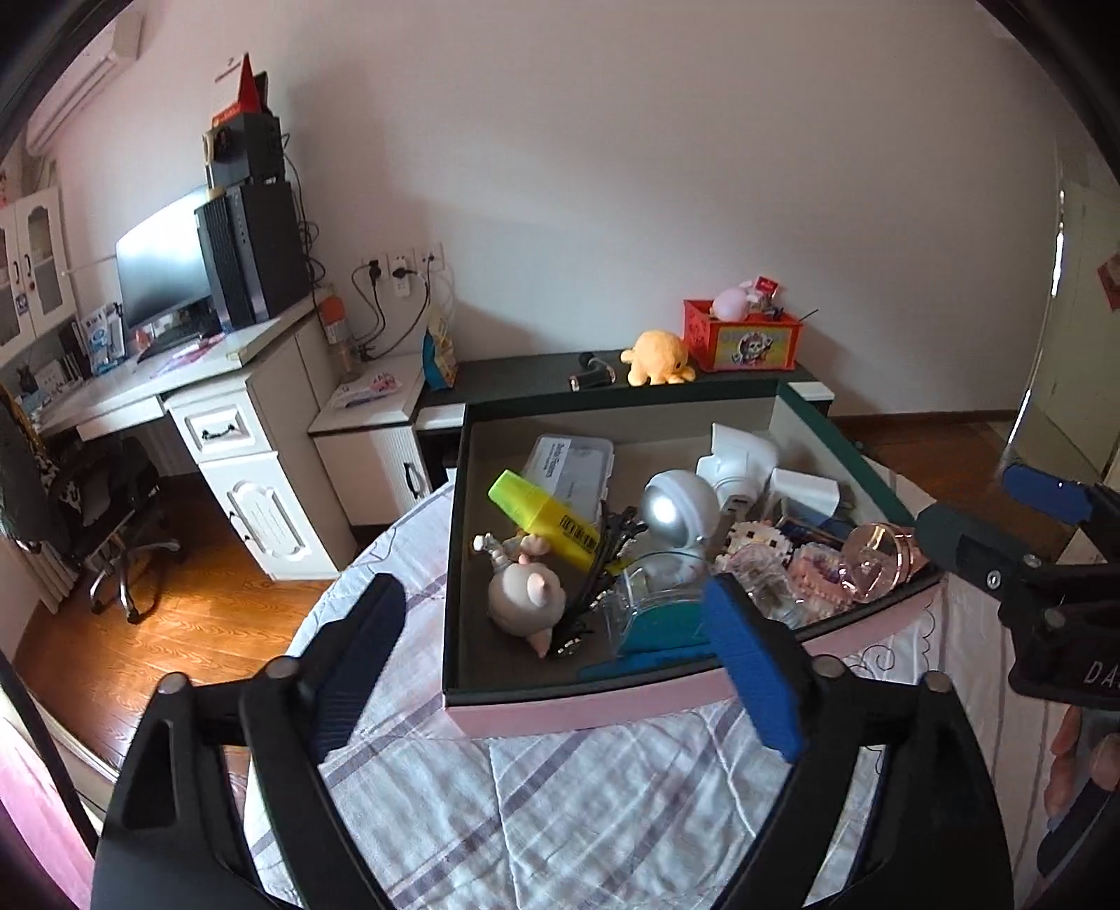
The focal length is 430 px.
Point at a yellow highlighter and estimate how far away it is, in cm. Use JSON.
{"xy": [543, 519], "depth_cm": 23.8}
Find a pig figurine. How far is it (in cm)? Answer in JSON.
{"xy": [526, 599], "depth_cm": 20.1}
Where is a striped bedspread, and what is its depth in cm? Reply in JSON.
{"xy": [561, 806], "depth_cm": 15.1}
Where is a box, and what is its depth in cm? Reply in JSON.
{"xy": [596, 708], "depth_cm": 16.5}
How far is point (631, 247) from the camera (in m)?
1.167
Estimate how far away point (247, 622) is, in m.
1.002
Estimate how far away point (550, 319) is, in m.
1.289
